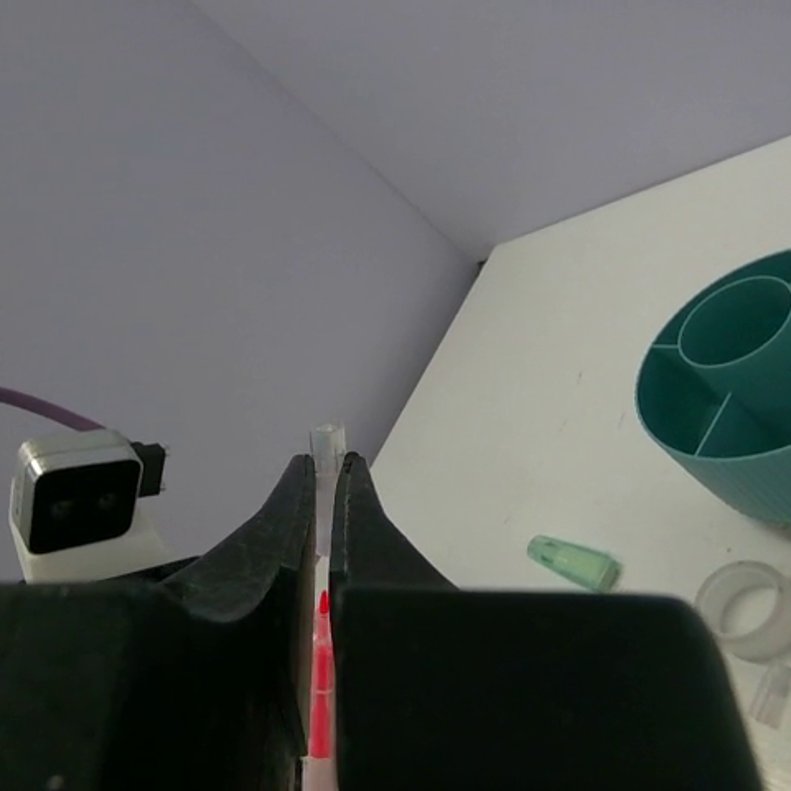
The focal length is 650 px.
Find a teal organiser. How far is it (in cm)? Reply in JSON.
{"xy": [753, 379], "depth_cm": 33.6}
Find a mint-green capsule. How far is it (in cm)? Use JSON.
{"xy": [584, 567], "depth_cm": 46.6}
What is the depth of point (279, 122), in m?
0.888
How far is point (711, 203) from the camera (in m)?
0.622
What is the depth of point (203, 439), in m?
0.809
